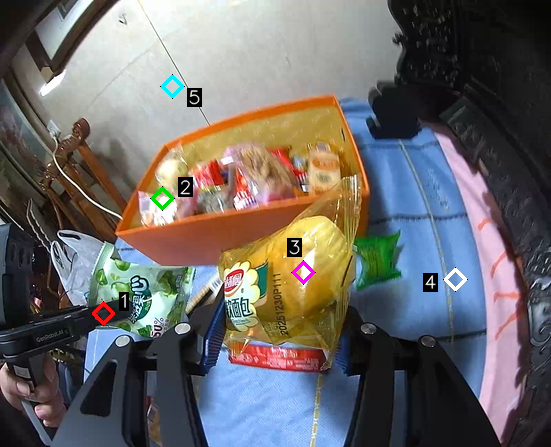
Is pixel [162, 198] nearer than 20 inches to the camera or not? Yes
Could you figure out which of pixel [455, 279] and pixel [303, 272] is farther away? Pixel [455, 279]
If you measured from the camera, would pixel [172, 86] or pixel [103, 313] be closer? Pixel [103, 313]
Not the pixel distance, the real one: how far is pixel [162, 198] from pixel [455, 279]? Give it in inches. 15.3 inches
